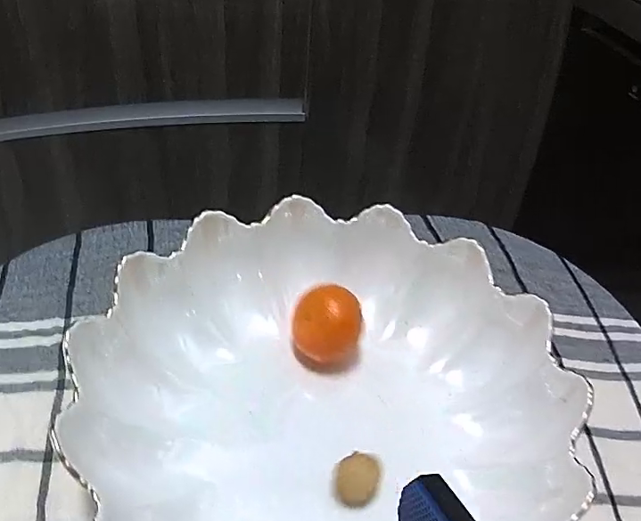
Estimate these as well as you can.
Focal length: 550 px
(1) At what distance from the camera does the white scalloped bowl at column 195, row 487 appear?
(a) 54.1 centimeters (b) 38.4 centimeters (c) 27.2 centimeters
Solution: c
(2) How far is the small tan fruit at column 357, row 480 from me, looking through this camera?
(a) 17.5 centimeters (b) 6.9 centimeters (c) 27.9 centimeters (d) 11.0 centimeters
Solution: c
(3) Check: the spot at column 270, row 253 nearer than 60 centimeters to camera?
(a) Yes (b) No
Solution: a
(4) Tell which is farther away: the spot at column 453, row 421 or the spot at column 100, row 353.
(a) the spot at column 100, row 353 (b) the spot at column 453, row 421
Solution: b
